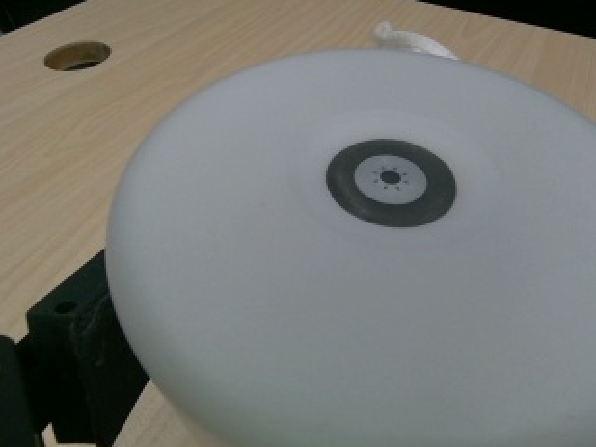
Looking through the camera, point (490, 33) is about 363 mm away.
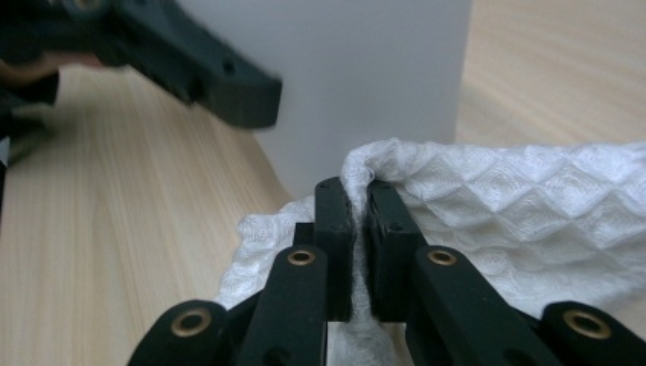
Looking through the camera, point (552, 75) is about 179 mm away.
